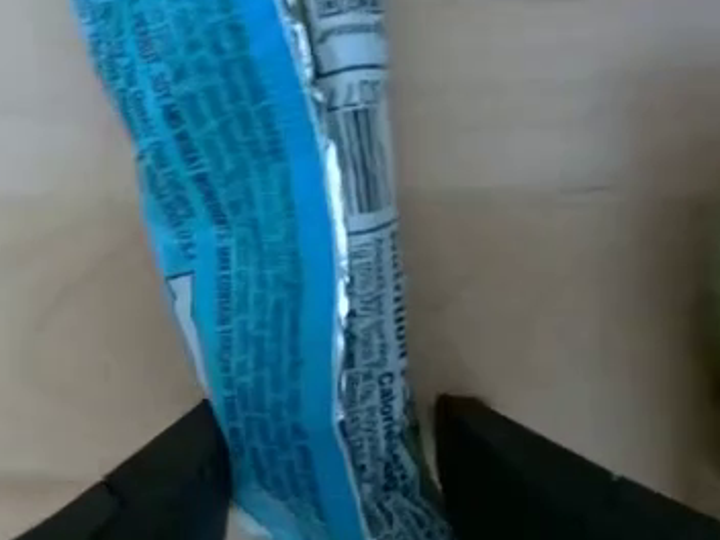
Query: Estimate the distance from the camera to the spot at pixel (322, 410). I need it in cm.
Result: about 8.1 centimeters
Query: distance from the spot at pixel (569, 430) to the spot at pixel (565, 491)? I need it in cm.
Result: about 4.2 centimeters
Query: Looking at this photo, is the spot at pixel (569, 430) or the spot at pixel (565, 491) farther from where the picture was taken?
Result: the spot at pixel (569, 430)
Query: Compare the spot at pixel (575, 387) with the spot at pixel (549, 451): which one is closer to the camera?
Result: the spot at pixel (549, 451)
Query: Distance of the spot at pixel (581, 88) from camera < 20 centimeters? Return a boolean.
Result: true
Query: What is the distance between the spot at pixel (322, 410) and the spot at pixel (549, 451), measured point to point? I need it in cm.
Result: about 2.9 centimeters
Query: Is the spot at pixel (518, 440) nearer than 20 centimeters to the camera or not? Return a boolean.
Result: true
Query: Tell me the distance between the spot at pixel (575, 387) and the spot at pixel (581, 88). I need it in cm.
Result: about 4.6 centimeters
